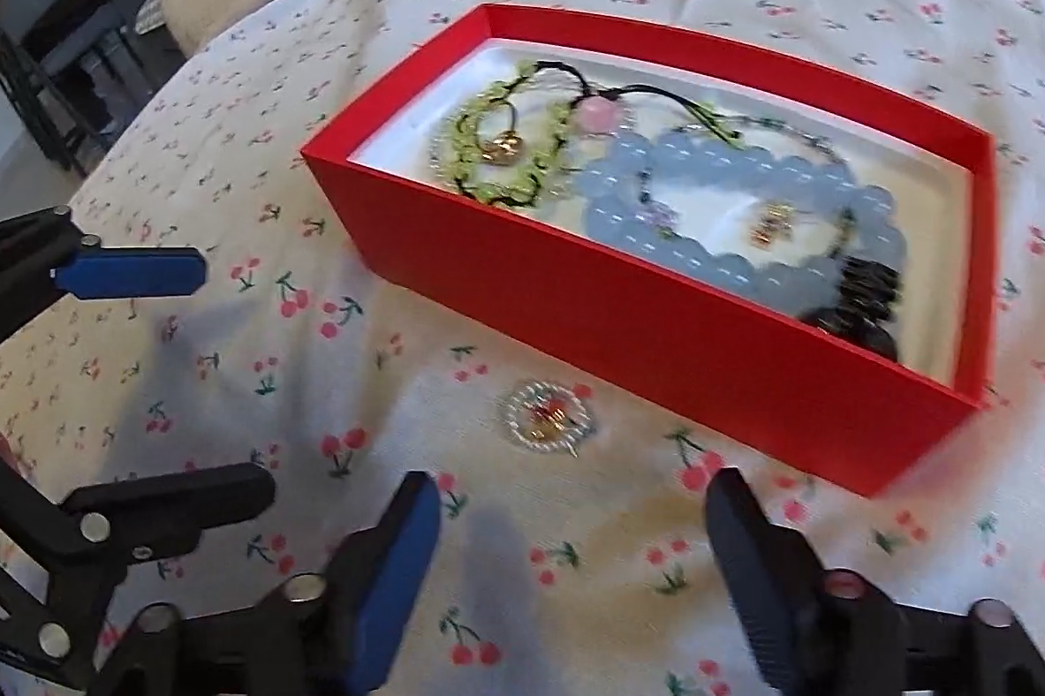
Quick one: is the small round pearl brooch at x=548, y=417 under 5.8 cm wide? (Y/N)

Y

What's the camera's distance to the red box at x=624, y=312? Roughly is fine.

Roughly 11 cm from the viewpoint.

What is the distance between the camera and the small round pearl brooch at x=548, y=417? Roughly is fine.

It's 15 cm away.

